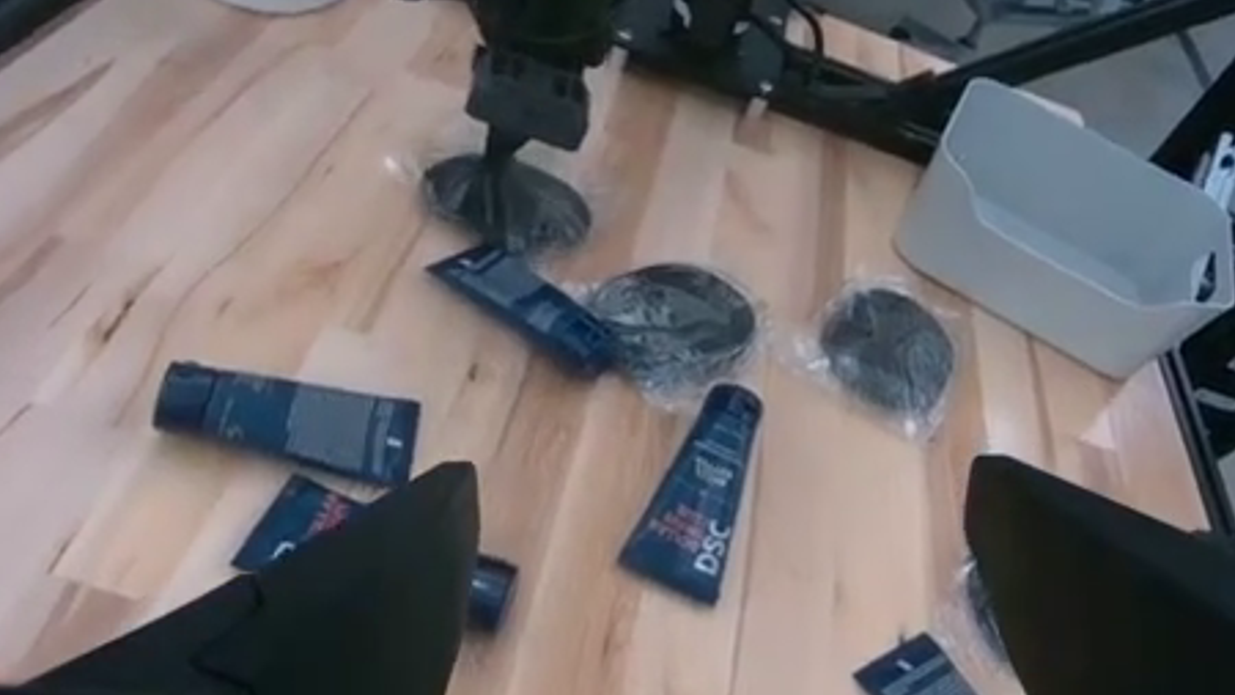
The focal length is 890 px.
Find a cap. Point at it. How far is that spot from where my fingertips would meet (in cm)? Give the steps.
Where the fingertips would meet: at (735, 486), depth: about 11.0 cm
Cap: at (187, 388), depth: about 35.1 cm
Ahead = object depth - fingertip depth = 35.1 - 11.0 = 24.1 cm
Right of the fingertips: about -19.5 cm
Down from the fingertips: about 0.4 cm
Distance = sqrt(ahead^2 + right^2 + down^2) = sqrt(24.1^2 + (-19.5)^2 + 0.4^2) = 31.0 cm
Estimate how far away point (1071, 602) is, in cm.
8.5
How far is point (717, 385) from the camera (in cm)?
43.9
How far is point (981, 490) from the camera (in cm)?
10.5
